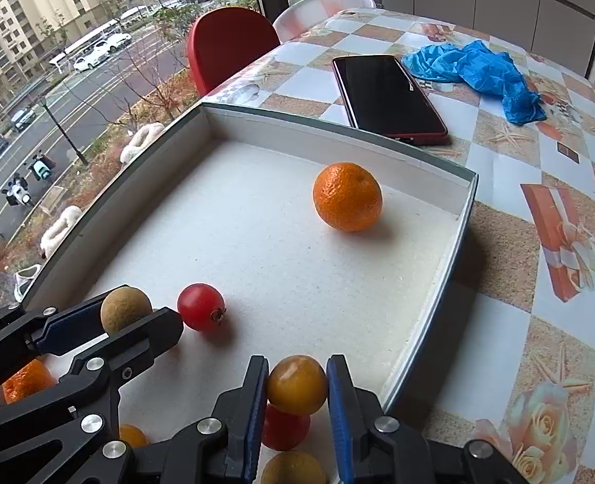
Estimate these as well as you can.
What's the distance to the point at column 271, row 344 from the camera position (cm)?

I'd say 14.5 centimeters.

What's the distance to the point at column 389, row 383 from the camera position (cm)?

I'd say 12.5 centimeters.

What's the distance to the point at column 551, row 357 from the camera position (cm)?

I'd say 11.9 centimeters.

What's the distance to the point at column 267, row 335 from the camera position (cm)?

I'd say 14.8 centimeters.

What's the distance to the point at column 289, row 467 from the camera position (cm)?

I'd say 9.4 centimeters.

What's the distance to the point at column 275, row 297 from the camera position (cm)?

I'd say 16.0 centimeters.

